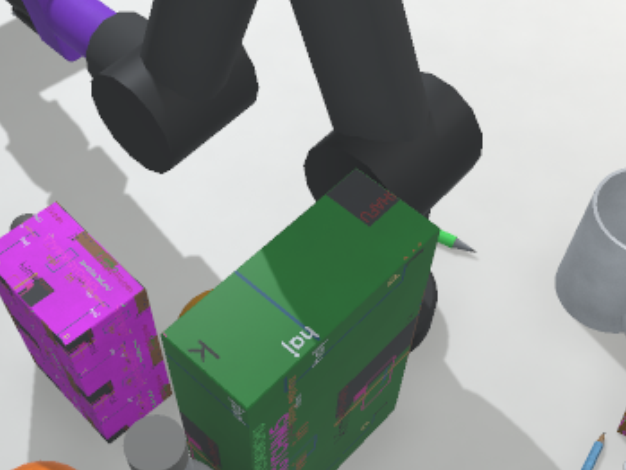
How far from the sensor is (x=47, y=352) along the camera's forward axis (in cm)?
60.8

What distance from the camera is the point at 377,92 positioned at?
0.522m

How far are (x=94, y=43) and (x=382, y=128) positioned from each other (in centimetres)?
24.3

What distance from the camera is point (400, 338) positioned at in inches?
22.27

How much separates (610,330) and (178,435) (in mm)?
437

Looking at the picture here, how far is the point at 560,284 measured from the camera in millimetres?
741

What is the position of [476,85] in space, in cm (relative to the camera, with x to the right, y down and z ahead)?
(16.2, -14.7, 89.4)

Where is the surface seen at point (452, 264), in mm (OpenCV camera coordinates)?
(121, 26, 766)

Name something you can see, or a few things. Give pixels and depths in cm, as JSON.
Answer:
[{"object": "mug", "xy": [621, 275], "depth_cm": 66.8}]

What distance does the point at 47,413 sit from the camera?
0.673 meters

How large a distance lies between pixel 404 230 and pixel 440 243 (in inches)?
11.52

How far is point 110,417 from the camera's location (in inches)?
24.89

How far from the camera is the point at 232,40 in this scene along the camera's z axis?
0.570 metres

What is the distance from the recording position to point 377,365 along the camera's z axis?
0.561m
